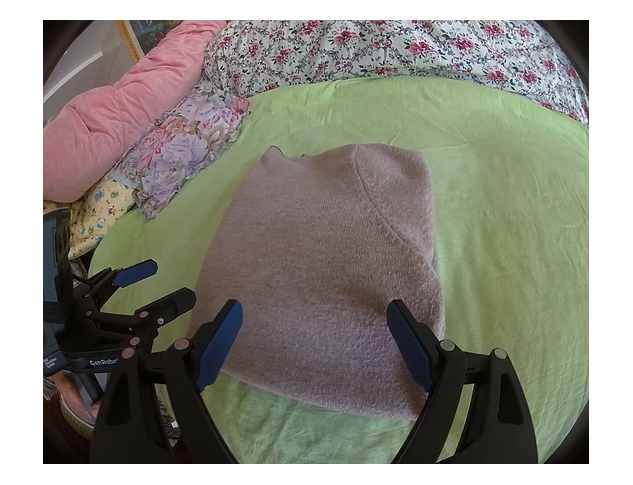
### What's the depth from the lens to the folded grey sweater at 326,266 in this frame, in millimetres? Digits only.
149

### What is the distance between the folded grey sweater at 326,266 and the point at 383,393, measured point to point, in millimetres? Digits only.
97

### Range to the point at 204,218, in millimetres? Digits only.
335

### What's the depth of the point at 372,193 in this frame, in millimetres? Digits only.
181

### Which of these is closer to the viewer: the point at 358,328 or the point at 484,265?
point at 358,328

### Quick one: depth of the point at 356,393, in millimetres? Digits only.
109

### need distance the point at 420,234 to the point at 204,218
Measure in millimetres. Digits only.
335

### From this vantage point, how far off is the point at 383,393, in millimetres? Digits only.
104

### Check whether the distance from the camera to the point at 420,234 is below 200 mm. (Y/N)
Y.

